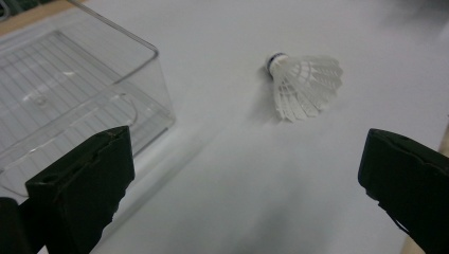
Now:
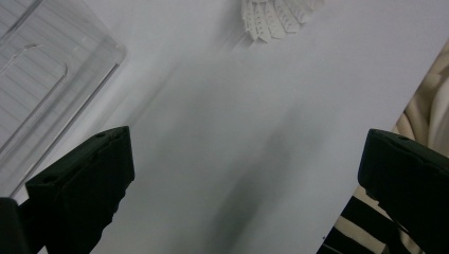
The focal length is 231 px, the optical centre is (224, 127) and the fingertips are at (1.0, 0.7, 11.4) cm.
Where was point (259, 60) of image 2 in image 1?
[286, 135]
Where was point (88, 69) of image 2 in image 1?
[142, 129]
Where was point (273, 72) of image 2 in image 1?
[299, 145]
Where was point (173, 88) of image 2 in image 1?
[211, 150]
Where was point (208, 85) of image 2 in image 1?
[241, 151]
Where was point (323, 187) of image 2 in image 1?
out of view
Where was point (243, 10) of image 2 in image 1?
[274, 96]
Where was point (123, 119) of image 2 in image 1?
[164, 171]
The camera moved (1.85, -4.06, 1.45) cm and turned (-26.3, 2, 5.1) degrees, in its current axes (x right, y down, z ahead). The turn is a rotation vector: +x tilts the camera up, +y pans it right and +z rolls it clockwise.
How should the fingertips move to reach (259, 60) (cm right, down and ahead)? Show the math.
Same point in image 1: (286, 135)
Lens distortion: small
With the camera's turn undone = (286, 135) rotated by (26.3, -2, -5.1) degrees = (279, 17)
Disparity in y = 17 - 60 = -43 px
Pixels from centre = 17 - 127 = -110 px
Depth = (focal length * move down - pixels from centre * move ahead) / disparity = (231 * (-4.06) - (-110) * 1.45) / (-43) = (-937.86 - (-159.5)) / (-43) = -778.36 / (-43) = 18.1 cm
Right of the camera = (x - centre x) * depth / focal length = (259 - 224) * 18.1 / 231 = 2.7 cm
Down from the camera = (y - centre y) * depth / focal length = (60 - 127) * 18.1 / 231 = -5.2 cm
Offset = (right, down, depth) - fingertips = (2.7, -5.2, 18.1) - (1.0, 0.7, 11.4) = (1.7, -5.9, 6.7) cm
Between the fingers? no
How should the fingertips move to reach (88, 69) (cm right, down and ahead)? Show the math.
Same point in image 1: (142, 129)
Lens distortion: small
With the camera's turn undone = (142, 129) rotated by (26.3, -2, -5.1) degrees = (119, 24)
Disparity in y = 24 - 69 = -45 px
Pixels from centre = 24 - 127 = -103 px
Depth = (focal length * move down - pixels from centre * move ahead) / disparity = (231 * (-4.06) - (-103) * 1.45) / (-45) = (-937.86 - (-149.35)) / (-45) = -788.51 / (-45) = 17.5 cm
Right of the camera = (x - centre x) * depth / focal length = (88 - 224) * 17.5 / 231 = -10.3 cm
Down from the camera = (y - centre y) * depth / focal length = (69 - 127) * 17.5 / 231 = -4.4 cm
Offset = (right, down, depth) - fingertips = (-10.3, -4.4, 17.5) - (1.0, 0.7, 11.4) = (-11.3, -5.1, 6.1) cm
Between the fingers? no
